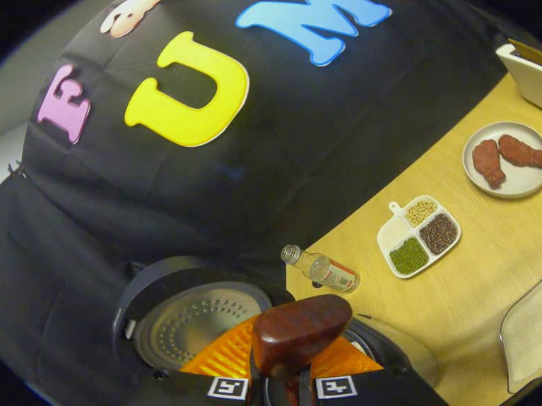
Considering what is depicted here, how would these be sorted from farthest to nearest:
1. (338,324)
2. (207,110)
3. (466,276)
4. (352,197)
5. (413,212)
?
1. (352,197)
2. (207,110)
3. (413,212)
4. (466,276)
5. (338,324)

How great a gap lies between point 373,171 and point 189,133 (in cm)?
53.1

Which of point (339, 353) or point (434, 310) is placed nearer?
point (339, 353)

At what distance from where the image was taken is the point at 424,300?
302 millimetres

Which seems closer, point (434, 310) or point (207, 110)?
point (434, 310)

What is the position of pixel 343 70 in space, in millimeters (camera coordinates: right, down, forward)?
(175, -386, 463)

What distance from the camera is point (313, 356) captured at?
6.7cm

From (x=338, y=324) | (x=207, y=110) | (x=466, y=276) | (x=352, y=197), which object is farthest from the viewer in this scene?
(x=352, y=197)

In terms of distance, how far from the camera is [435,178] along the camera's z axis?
433 mm

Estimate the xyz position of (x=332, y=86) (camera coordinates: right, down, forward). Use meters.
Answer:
(0.150, -0.340, 0.492)

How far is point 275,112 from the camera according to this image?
21.48 inches

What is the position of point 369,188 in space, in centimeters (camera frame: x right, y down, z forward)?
(29.6, -5.2, 63.8)

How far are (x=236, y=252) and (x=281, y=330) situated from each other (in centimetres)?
76.5

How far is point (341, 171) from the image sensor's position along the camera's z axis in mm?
619

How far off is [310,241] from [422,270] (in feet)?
1.446

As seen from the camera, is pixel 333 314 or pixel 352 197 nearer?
pixel 333 314

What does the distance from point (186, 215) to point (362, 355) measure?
2.369 feet

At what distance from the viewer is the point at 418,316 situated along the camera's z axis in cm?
29.0

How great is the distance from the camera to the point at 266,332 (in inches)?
2.55

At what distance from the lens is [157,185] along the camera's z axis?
0.666 metres

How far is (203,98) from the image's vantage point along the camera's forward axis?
52.8 centimetres

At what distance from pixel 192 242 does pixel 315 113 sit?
2.053 ft

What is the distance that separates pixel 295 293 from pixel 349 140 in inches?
21.04
